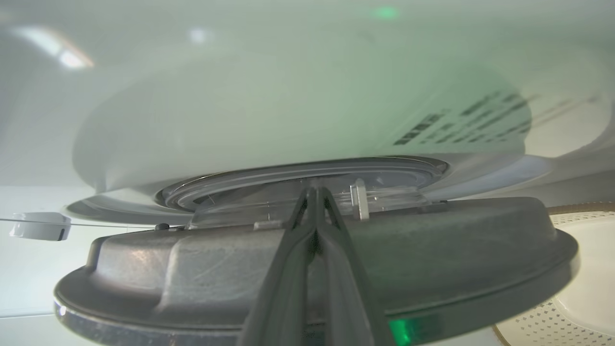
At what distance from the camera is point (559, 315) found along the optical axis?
14.71 inches

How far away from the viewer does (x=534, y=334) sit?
0.382 metres
